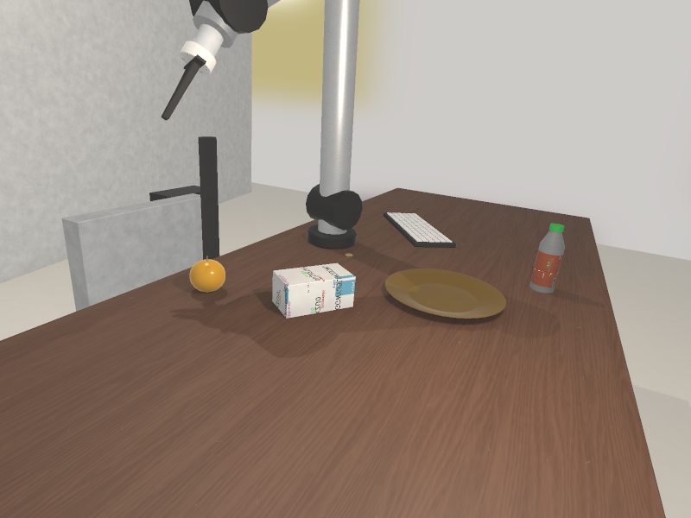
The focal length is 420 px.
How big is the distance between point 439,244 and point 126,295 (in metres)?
0.838

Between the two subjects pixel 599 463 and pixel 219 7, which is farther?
pixel 219 7

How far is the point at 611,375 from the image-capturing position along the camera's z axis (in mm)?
684

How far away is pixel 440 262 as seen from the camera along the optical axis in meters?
1.145

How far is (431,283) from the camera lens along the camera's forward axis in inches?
38.77

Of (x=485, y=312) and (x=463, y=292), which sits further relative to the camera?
(x=463, y=292)

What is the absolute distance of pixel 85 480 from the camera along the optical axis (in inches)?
16.94

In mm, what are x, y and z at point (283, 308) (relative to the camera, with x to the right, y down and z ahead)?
(-115, 92, 789)

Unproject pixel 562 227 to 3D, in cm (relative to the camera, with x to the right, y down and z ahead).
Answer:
(48.7, -7.1, 95.2)

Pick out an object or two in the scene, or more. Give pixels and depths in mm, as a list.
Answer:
- box [313, 289]: 788 mm
- plate [445, 293]: 939 mm
- keyboard [418, 230]: 1361 mm
- bottle [548, 260]: 968 mm

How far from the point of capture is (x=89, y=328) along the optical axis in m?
0.699

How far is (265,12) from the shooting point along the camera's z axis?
0.856 meters

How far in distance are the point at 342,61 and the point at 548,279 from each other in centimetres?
71.3

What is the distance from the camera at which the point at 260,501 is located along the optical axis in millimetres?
423

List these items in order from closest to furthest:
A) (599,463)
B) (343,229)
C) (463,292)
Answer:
(599,463)
(463,292)
(343,229)

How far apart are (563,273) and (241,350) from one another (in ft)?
2.908

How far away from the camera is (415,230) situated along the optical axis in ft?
4.486

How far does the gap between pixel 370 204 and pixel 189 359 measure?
1232 millimetres
